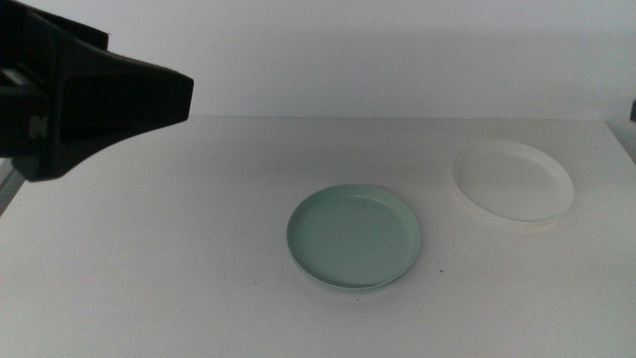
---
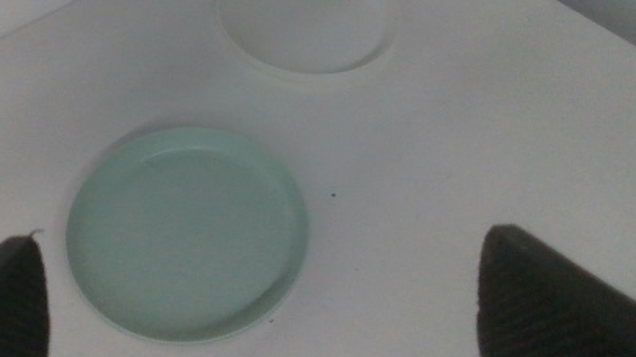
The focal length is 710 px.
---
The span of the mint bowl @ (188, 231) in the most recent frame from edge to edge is 188 millimetres.
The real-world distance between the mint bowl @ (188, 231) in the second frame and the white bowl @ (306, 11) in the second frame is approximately 284 millimetres.
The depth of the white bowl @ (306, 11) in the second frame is 735 millimetres.
